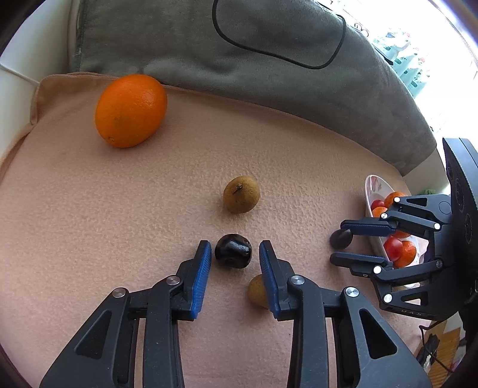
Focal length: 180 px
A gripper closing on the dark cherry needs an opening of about 2.5 cm.
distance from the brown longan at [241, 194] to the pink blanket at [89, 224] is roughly 11.2 cm
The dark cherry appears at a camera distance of 11.1 cm.
